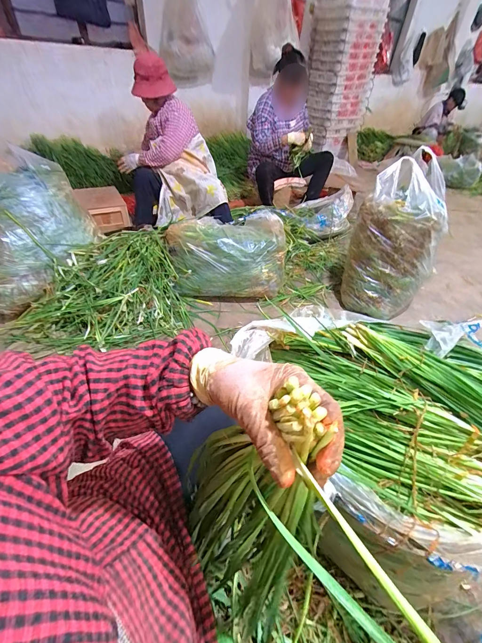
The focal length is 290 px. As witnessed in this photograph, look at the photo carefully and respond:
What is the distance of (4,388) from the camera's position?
0.774 ft

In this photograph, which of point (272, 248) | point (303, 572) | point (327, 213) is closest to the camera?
point (303, 572)

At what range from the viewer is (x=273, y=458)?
0.723 ft

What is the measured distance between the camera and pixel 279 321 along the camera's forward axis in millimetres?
689

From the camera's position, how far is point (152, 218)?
1.814 meters

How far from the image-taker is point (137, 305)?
1.231 meters

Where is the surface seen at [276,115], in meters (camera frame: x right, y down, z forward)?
(0.261, -1.535, 2.128)

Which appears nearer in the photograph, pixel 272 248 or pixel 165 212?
pixel 272 248

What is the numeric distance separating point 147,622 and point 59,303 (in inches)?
46.54

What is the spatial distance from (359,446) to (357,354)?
200mm

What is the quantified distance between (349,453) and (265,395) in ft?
1.174

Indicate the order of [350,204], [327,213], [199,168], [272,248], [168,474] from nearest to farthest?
[168,474], [272,248], [199,168], [327,213], [350,204]

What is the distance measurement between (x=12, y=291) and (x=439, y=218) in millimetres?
1735

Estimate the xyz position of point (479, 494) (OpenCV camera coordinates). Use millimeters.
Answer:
(340, 247, 407)

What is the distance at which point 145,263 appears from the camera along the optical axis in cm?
133.1

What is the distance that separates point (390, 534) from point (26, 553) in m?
0.473

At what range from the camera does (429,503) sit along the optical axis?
0.438 meters

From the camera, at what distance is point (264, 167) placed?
7.425 ft

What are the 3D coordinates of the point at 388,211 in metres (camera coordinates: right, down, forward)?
(0.592, -0.442, 1.148)

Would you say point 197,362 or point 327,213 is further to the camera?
point 327,213

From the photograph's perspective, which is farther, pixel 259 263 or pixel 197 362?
pixel 259 263

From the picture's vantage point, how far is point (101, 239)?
1405 millimetres

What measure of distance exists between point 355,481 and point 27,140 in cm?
262.3
